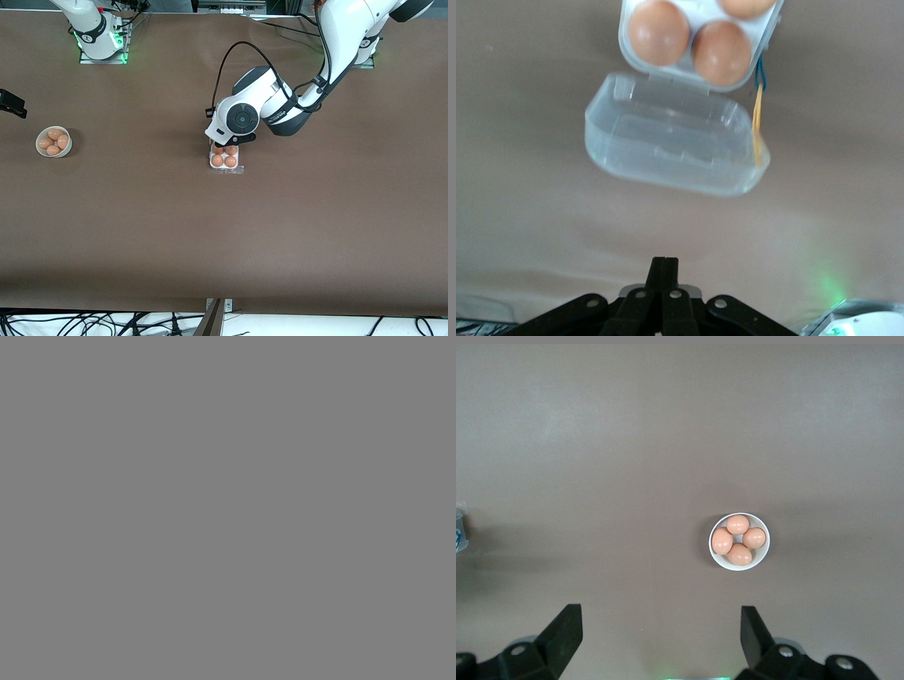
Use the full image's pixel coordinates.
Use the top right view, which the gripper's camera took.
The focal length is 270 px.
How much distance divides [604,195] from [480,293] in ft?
1.19

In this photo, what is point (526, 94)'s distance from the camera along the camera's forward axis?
0.800 ft

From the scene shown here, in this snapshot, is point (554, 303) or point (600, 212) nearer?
point (600, 212)

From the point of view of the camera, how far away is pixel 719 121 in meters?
0.25

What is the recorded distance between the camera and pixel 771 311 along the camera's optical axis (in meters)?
0.56

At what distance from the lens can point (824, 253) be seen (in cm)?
42.3

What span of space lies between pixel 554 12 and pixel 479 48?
0.235 feet

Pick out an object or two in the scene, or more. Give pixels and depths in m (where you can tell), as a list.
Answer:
- tray (690, 67): 0.201 m
- blue strand (757, 76)

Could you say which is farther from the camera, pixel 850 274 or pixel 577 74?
pixel 850 274

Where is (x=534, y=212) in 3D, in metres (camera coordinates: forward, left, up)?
(0.348, 0.191, -0.053)

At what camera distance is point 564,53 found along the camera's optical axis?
22.2cm

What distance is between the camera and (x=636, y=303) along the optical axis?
0.11 metres

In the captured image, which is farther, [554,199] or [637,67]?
[554,199]

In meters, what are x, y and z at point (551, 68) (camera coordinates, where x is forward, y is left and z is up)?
(0.230, 0.112, 0.087)

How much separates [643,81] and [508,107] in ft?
0.44

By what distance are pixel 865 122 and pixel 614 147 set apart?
0.828 ft

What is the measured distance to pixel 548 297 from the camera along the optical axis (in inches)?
19.85

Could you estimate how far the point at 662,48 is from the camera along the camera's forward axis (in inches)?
6.84
